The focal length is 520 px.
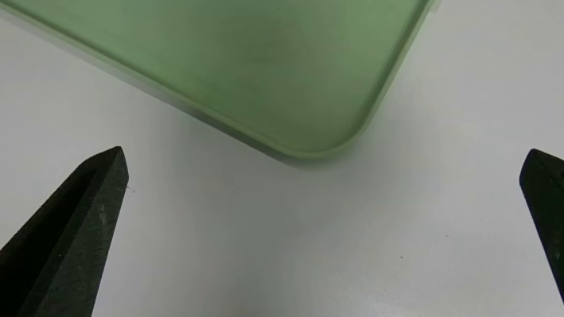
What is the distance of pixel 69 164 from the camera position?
0.285m

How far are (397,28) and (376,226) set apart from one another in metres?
0.109

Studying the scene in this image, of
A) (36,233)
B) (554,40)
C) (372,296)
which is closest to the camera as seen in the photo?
(36,233)

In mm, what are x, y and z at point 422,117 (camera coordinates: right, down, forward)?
(76, -22, 281)

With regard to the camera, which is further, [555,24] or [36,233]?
[555,24]

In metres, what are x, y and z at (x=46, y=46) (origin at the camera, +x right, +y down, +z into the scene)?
(-0.135, -0.064, 0.298)

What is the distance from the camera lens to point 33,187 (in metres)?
0.284

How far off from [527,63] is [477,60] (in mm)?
26

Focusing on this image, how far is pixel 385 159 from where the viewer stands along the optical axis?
0.911ft

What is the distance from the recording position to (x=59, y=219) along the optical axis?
9.4 cm

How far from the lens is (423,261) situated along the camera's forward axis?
0.267 m

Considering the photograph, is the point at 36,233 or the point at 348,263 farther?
the point at 348,263

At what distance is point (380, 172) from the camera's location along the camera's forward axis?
0.276 meters

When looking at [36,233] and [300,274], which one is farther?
[300,274]

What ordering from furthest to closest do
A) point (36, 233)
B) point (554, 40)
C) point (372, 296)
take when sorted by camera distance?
point (554, 40)
point (372, 296)
point (36, 233)

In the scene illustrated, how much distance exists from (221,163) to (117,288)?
3.44 inches

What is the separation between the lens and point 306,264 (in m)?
0.269

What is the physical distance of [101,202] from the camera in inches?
4.08

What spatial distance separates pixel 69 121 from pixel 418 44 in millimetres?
198

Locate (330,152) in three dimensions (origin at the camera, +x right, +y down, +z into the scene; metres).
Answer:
(0.026, -0.003, 0.275)

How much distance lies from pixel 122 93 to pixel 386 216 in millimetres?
161

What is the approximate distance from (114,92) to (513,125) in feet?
0.718

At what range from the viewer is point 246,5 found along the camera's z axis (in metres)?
0.295
